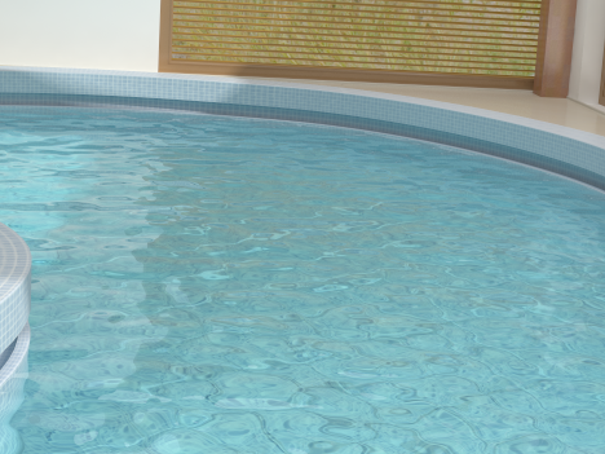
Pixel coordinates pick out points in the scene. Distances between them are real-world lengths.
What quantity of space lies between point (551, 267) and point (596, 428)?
7.34 feet

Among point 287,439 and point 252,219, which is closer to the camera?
point 287,439

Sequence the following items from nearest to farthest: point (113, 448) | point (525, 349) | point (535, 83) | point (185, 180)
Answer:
point (113, 448), point (525, 349), point (185, 180), point (535, 83)

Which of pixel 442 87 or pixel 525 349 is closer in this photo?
pixel 525 349

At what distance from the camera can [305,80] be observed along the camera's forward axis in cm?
1197

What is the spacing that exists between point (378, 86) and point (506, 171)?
123 inches

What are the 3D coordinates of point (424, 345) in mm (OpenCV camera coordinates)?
(547, 529, 5151)

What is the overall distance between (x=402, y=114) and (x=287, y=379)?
6.03m

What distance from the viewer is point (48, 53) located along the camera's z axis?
1167 centimetres

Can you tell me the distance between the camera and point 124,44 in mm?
11725

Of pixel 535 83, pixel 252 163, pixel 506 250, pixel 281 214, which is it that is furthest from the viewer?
pixel 535 83

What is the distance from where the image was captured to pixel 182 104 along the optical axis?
441 inches

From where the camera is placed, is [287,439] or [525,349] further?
[525,349]

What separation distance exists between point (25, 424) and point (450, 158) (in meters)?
6.00

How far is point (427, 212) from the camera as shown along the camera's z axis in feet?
25.1

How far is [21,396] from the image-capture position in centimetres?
443

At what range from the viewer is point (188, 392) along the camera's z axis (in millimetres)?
4533

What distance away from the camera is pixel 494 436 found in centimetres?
425

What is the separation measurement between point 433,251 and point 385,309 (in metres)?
1.17

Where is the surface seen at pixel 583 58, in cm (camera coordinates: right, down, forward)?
(289, -172, 1155)

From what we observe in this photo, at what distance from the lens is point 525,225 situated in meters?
7.44

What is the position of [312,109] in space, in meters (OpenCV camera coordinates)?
(0.09, -1.12, 10.89)

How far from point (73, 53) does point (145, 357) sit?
7399 millimetres
